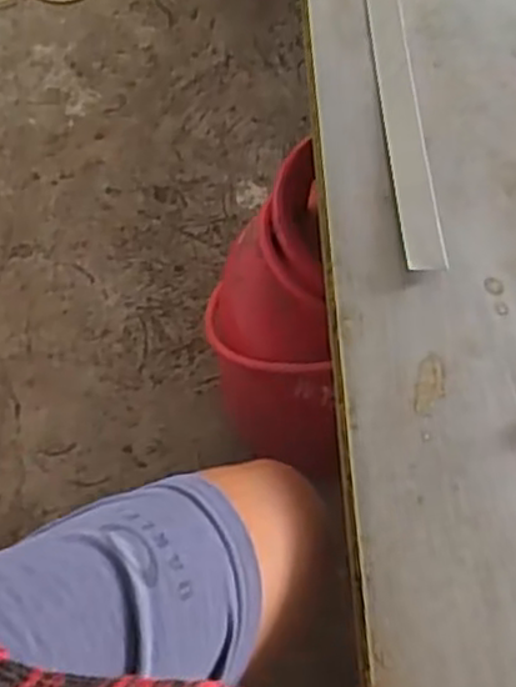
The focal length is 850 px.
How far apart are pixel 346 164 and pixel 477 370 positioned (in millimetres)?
168

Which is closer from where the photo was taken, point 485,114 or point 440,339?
point 440,339

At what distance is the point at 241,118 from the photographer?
4.894 ft

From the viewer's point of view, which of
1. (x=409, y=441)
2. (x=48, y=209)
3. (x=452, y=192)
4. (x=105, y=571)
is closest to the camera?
(x=105, y=571)

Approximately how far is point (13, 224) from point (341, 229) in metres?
0.95

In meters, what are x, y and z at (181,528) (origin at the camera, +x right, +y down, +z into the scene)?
(-0.041, 0.099, 0.478)

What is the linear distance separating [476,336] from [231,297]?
421 millimetres

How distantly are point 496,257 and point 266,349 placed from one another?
375 mm

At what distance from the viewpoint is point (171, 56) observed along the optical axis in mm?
1537

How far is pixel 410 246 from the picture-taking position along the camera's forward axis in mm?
541

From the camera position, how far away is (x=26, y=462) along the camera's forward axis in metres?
1.24

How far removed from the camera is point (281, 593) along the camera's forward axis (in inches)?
19.02

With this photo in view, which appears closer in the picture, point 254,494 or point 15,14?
point 254,494

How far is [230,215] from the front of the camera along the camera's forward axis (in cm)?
140.7

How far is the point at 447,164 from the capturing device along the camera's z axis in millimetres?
569

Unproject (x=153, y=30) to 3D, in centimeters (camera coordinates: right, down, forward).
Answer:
(-20.1, -59.9, 156.5)

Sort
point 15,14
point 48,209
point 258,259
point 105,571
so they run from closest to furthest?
point 105,571
point 258,259
point 48,209
point 15,14

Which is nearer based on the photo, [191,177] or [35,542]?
[35,542]

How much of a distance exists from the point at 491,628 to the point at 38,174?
1.16 m

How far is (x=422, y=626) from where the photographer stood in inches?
18.38

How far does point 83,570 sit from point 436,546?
0.19 meters

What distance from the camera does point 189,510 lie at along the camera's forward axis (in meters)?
0.49

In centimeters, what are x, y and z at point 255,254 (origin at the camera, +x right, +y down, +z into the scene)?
(-0.3, -9.6, 89.8)
